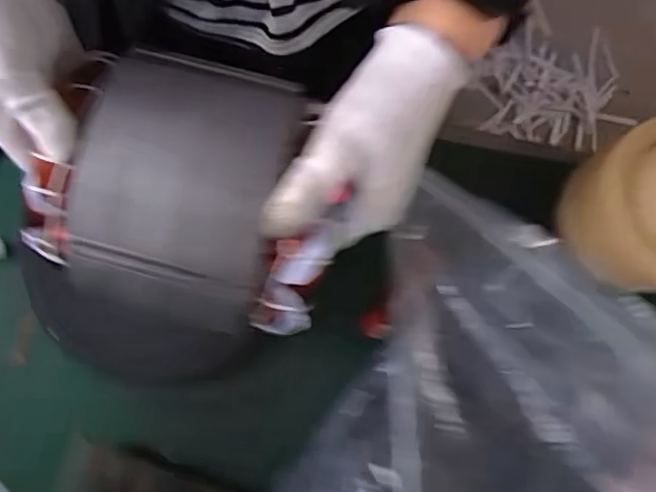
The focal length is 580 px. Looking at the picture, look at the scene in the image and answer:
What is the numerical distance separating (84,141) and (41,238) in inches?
2.78

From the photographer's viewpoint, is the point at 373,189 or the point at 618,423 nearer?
the point at 373,189

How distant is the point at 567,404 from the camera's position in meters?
0.376

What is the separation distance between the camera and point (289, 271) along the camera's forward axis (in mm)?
307

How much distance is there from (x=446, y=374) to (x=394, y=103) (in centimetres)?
17.8

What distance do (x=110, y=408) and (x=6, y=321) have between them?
0.322ft

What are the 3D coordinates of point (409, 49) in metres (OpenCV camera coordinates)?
(0.037, -0.095, 0.279)

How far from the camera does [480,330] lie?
0.387m

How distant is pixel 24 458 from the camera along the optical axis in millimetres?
378

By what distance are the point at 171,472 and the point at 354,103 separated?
0.897ft

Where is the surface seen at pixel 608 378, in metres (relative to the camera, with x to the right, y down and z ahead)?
(0.154, 0.072, 0.376)

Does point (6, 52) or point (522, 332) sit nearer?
point (6, 52)

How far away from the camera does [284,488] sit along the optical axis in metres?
0.400

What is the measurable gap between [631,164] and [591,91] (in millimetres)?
1198

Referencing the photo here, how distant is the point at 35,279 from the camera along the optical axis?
40.1 cm

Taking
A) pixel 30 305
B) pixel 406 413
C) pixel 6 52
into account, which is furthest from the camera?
pixel 30 305

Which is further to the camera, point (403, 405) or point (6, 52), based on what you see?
point (403, 405)

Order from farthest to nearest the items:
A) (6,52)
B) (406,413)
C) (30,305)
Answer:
(30,305) → (406,413) → (6,52)

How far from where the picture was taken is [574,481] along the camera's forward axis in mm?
365

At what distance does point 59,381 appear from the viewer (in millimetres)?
395

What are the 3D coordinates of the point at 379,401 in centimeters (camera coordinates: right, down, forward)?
(2.8, 9.5, 39.5)

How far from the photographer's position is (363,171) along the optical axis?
28.5 cm

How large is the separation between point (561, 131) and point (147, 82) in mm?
1333
